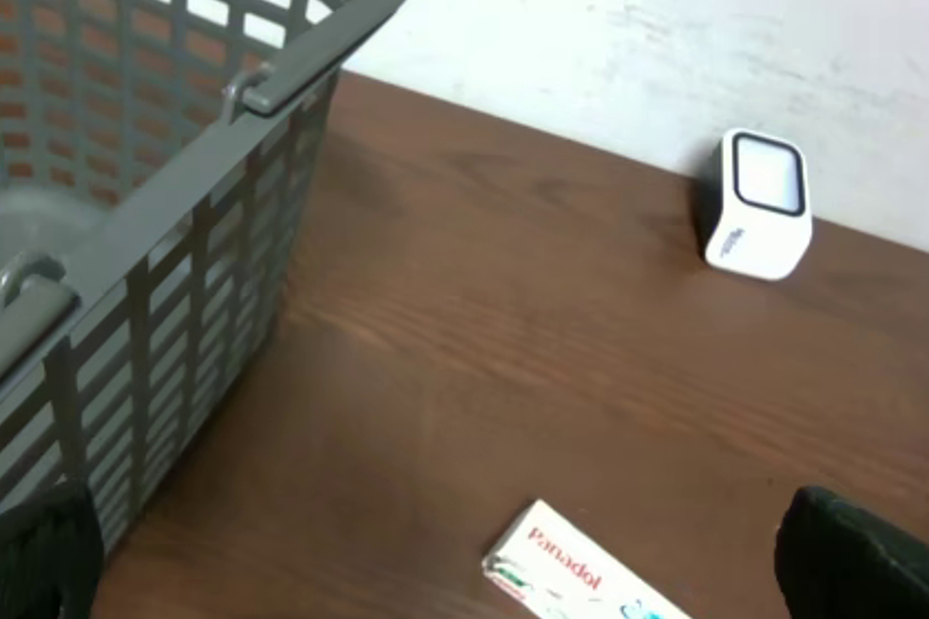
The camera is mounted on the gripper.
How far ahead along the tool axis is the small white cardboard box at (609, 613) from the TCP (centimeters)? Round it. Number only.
20
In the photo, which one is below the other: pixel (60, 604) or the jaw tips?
pixel (60, 604)
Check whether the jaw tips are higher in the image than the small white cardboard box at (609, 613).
yes
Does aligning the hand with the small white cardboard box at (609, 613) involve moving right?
yes
